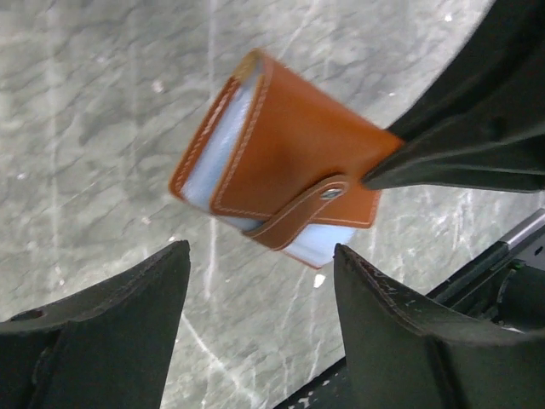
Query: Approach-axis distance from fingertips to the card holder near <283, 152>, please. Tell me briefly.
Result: The gripper's remaining advance to be level with the card holder near <283, 152> is 27 mm.
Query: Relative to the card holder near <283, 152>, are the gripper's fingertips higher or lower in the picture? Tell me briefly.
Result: The gripper's fingertips are lower in the picture.
